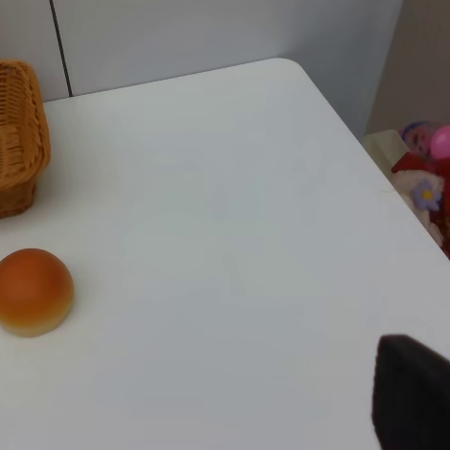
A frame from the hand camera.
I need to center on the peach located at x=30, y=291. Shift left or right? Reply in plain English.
In the photo, the peach located at x=30, y=291 is found to the left of the gripper.
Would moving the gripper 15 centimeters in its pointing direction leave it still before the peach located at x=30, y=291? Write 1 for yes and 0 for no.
1
